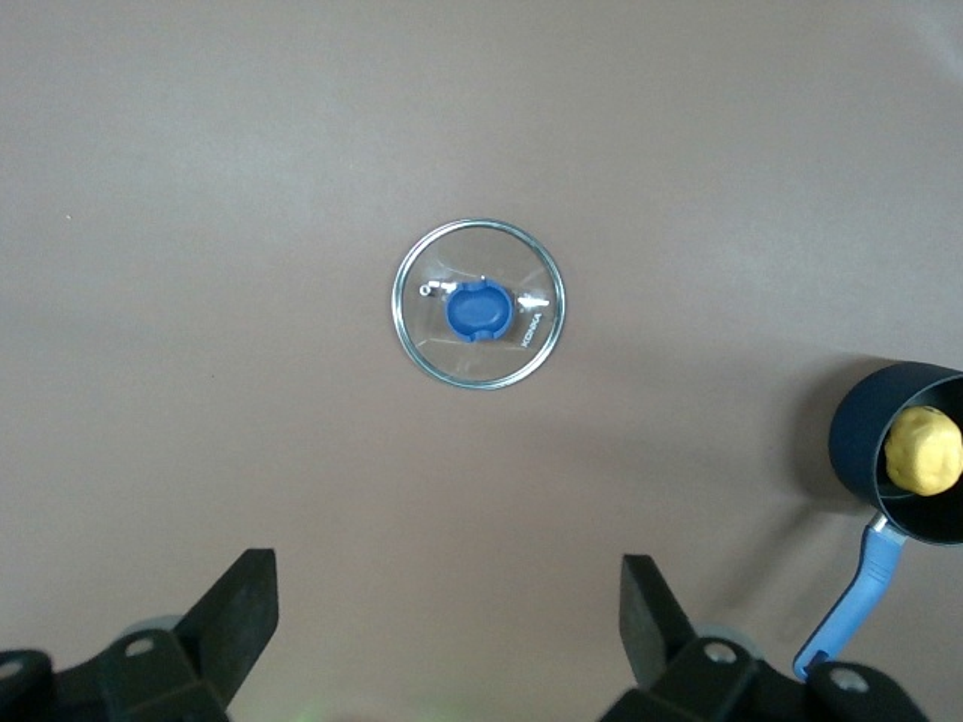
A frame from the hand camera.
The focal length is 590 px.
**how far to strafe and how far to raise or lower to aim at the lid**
right 0.3 centimetres, up 9.8 centimetres

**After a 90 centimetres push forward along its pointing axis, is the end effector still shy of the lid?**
no

